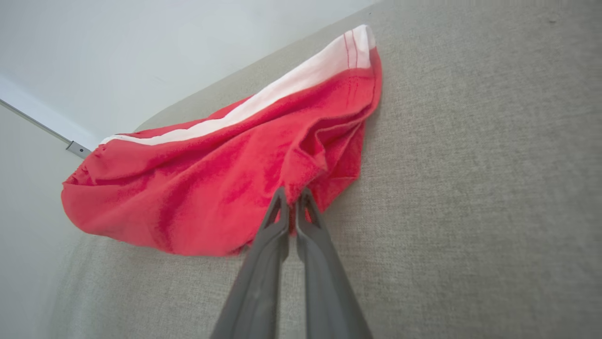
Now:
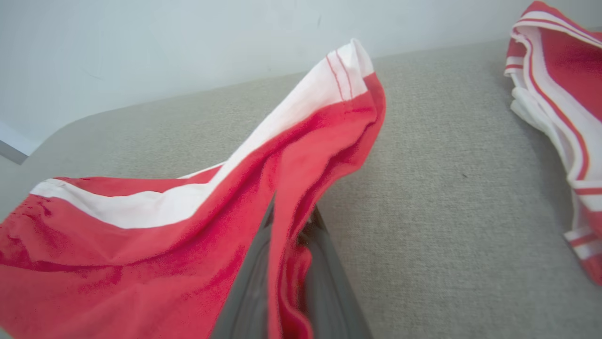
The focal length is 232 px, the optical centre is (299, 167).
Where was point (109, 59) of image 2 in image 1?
[176, 60]
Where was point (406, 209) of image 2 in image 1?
[485, 66]
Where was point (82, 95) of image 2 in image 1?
[158, 99]
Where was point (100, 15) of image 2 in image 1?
[164, 19]
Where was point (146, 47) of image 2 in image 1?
[203, 41]
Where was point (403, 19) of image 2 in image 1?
out of view
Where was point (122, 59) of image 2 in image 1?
[186, 57]
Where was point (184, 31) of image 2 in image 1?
[233, 16]
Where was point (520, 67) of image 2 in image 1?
out of view
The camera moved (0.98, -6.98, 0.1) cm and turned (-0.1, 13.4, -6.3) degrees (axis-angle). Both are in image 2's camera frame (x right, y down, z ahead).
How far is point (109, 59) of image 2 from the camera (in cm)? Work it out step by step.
In image 1: (176, 60)
Lens distortion: too large to triangulate
Estimated depth ≈ 45.9 cm
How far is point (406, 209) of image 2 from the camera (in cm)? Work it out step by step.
In image 1: (485, 66)
Lens distortion: small
Without the rotation = (485, 66) rotated by (0.1, -13.4, 6.3) degrees = (417, 95)
Shift in y = 95 − 209 = -114 px
Pixels from centre = 95 − 167 = -72 px
Depth = (focal length × move down − pixels from centre × move ahead) / shift = (232 × (-6.98) − (-72) × 0.1) / (-114) = (-1619.36 − (-7.2)) / (-114) = -1612.16 / (-114) = 14.1 cm
